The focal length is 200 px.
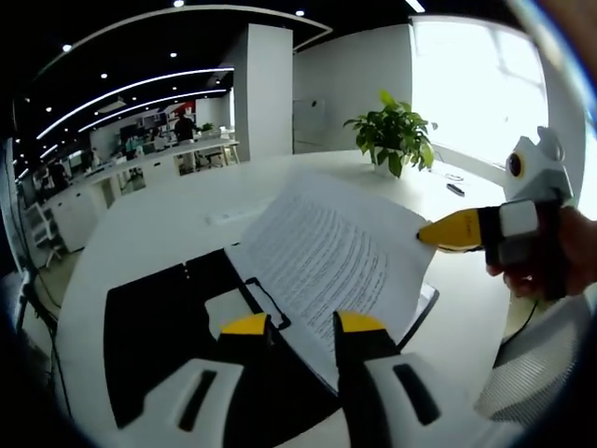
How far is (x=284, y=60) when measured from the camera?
86.77 inches

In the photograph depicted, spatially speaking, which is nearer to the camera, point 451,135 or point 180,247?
point 180,247

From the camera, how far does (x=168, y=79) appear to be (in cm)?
343.2

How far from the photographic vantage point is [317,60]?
2636mm

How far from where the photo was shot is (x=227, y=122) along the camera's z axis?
222.97 inches

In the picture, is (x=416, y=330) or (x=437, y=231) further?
(x=416, y=330)

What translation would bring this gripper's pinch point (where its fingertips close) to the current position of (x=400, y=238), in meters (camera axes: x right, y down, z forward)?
(0.076, -0.047, 0.028)

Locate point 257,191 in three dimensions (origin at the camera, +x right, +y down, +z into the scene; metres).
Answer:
(-0.138, -0.103, 0.614)

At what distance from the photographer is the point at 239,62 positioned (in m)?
2.111

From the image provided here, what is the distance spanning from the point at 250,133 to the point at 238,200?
2.380m

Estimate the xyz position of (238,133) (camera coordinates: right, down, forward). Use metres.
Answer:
(-0.988, -1.434, 2.757)

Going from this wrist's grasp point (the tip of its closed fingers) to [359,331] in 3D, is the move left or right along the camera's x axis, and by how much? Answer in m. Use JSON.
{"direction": "right", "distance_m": 0.024}

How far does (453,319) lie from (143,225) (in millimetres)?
728

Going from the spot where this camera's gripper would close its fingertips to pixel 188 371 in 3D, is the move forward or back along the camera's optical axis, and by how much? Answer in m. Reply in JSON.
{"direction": "back", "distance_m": 0.071}

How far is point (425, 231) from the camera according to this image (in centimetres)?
12.0

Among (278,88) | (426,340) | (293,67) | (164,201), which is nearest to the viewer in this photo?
(426,340)

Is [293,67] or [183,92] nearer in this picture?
[293,67]

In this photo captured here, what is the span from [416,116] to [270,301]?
2.816 ft

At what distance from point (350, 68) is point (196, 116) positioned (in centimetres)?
536.0

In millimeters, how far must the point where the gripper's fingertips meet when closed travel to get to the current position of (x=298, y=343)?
107

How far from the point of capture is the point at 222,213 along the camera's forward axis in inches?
19.09

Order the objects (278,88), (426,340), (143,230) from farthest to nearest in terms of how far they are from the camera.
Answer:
(278,88)
(143,230)
(426,340)

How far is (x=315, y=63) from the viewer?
8.809 ft

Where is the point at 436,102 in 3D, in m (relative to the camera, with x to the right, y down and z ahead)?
(1.565, -1.411, 1.544)

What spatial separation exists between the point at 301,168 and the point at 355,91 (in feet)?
7.869

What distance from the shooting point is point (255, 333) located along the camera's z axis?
8.2 cm

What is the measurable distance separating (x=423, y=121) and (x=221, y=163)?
4000mm
